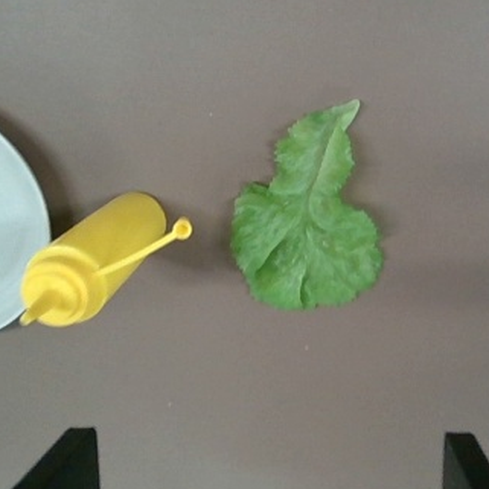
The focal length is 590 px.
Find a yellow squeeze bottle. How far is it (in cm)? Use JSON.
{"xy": [72, 278], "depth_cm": 31.8}
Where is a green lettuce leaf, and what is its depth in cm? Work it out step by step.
Position in the image: (305, 247)
Endpoints: (288, 131), (315, 305)
Size in the image = sqrt((315 - 288)^2 + (305 - 131)^2) = 176 px
Actual size: about 14.0 cm
Depth = focal length * actual size / size in the image = 590 * 14.0 / 176 = 46.9 cm
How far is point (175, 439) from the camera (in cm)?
52.5
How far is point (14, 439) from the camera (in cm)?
53.0
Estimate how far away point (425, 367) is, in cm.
49.7
